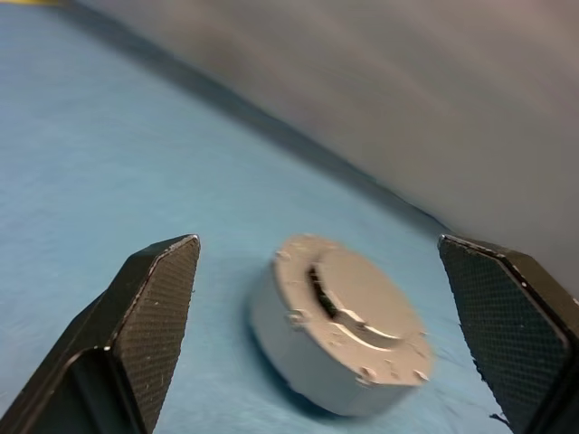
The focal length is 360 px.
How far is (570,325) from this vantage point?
59 millimetres

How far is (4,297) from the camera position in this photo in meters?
0.147

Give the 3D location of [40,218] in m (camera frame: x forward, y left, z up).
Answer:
(0.193, 0.137, 0.001)

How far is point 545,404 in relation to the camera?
6.2 cm

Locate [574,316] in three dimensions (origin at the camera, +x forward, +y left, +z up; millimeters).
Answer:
(61, -50, -17)

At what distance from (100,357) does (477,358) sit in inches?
3.13

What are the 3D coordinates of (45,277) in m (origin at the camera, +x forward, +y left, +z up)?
(0.165, 0.114, -0.027)

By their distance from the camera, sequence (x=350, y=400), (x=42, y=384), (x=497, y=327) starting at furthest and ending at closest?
(x=350, y=400), (x=497, y=327), (x=42, y=384)

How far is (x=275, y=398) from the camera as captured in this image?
0.175 meters

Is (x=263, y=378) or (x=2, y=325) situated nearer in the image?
(x=2, y=325)

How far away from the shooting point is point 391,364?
0.177 metres

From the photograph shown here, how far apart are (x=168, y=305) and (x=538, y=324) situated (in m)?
0.073

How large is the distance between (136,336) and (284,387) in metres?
0.140

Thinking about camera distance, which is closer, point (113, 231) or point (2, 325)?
point (2, 325)

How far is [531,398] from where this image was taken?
0.213ft

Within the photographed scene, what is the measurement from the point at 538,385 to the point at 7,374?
0.522 feet

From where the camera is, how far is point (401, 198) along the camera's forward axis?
0.571 metres

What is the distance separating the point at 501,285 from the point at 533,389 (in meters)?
0.020

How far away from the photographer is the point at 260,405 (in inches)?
6.58

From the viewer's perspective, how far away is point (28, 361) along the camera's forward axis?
0.432 ft

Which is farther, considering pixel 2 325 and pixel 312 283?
pixel 312 283

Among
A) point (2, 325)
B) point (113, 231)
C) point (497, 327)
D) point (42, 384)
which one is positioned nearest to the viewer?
point (42, 384)
